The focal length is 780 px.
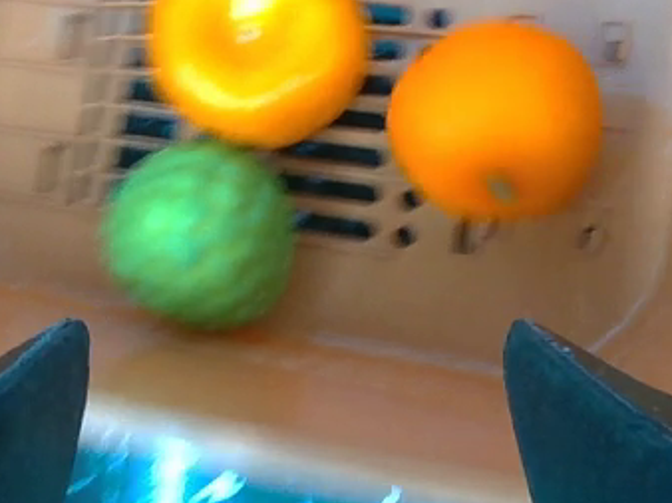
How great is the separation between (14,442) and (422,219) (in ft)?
0.784

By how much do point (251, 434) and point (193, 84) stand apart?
0.491 ft

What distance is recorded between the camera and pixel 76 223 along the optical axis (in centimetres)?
35.7

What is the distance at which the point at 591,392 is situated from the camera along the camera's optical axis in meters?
0.107

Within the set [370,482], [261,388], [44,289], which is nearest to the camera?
[370,482]

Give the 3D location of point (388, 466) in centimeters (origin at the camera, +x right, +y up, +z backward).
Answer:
(1.2, -5.1, -18.5)

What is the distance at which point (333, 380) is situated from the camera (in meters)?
0.271

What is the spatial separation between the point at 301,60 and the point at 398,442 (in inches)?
5.97

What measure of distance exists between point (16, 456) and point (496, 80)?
198mm

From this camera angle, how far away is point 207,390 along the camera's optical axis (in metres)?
0.223

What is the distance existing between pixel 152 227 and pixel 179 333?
2.08 inches

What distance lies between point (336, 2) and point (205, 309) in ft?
0.409

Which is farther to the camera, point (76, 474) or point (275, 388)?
point (76, 474)

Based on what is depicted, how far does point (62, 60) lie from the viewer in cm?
36.3

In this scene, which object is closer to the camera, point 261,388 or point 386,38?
point 261,388

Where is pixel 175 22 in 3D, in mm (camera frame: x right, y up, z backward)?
(-61, 87, -293)

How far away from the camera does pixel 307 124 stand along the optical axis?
301mm

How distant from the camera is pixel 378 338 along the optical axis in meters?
0.329

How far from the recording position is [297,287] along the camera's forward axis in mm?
337

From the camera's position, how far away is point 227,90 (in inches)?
11.33

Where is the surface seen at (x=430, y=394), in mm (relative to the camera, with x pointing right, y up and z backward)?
(32, -49, -268)

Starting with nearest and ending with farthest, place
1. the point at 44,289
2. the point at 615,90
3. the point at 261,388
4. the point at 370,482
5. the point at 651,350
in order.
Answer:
the point at 370,482, the point at 261,388, the point at 651,350, the point at 615,90, the point at 44,289

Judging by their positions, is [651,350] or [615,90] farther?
[615,90]
